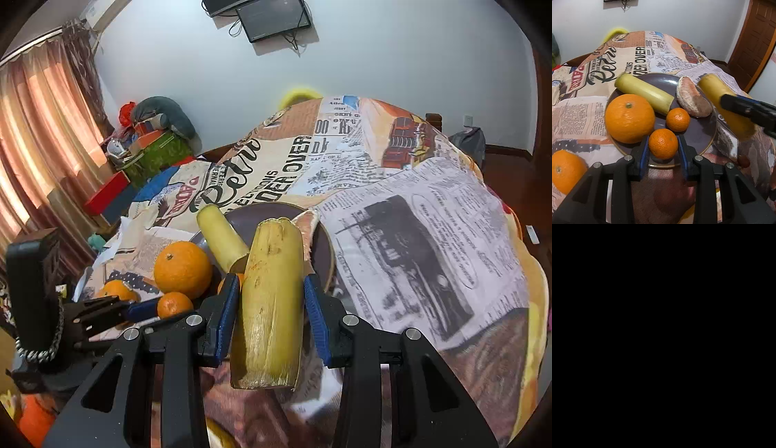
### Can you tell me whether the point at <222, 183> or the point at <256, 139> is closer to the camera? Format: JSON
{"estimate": "point at <222, 183>"}

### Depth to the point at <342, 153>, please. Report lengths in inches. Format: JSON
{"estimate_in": 15.2}

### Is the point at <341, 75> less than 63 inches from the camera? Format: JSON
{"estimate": true}

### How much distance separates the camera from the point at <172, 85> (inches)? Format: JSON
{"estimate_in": 50.0}

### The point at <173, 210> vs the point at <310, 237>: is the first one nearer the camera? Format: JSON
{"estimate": false}

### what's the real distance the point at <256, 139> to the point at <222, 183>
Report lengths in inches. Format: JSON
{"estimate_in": 6.5}

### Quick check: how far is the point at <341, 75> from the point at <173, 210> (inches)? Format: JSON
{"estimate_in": 50.5}

